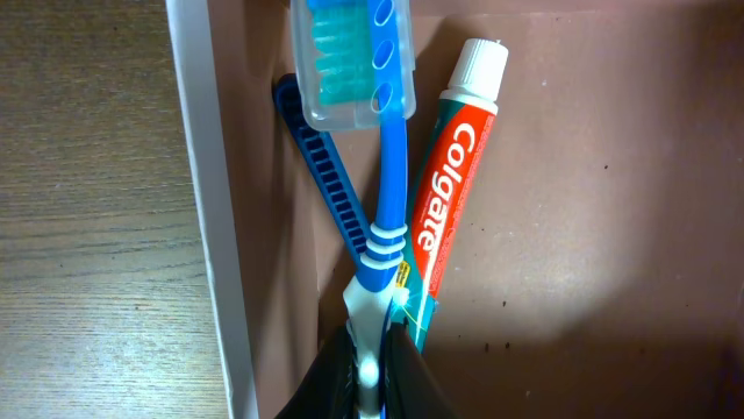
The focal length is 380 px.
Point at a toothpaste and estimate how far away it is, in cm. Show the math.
Pixel: (469, 109)
Edge pixels: (417, 184), (467, 199)
Span in pixels = √((467 − 417)² + (199 − 184)²) = 52 px
True span ≈ 2.0 cm
Distance = focal length × true span ÷ span in pixels = 380 × 2.0 ÷ 52 = 14.6 cm
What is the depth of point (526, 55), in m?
0.14
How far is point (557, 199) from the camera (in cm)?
15.9
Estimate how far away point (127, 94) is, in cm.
15.8
